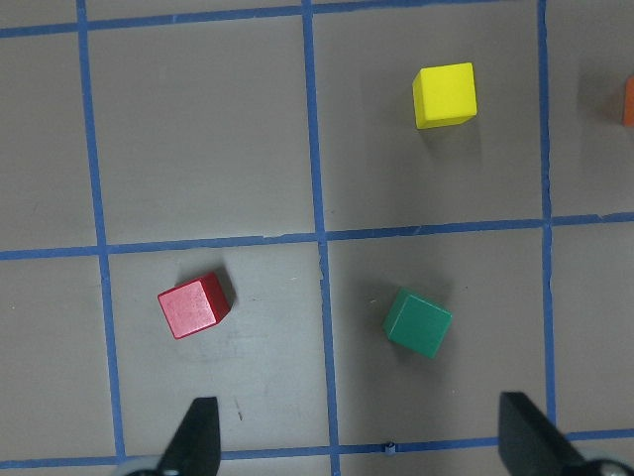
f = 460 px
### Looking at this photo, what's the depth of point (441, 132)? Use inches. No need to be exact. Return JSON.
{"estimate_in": 19}

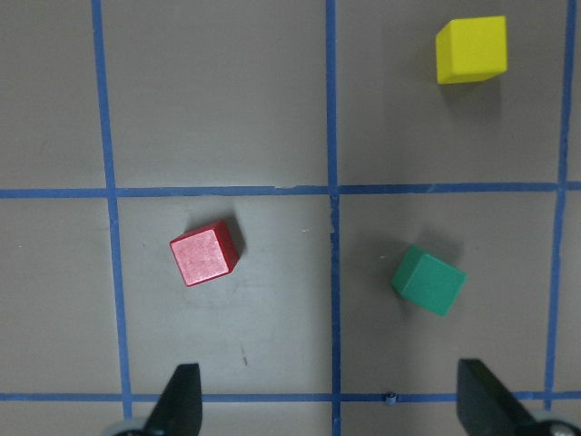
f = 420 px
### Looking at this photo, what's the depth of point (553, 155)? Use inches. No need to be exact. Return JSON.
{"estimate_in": 17}

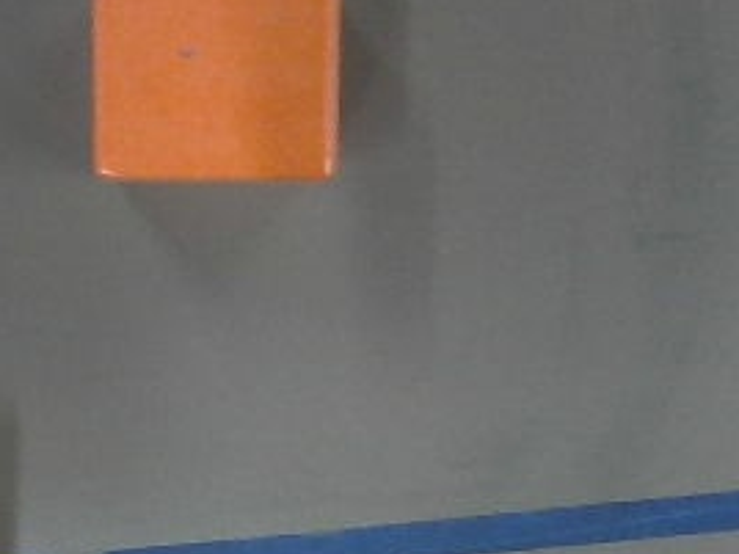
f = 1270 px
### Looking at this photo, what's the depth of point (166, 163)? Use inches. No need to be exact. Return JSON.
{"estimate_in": 10}

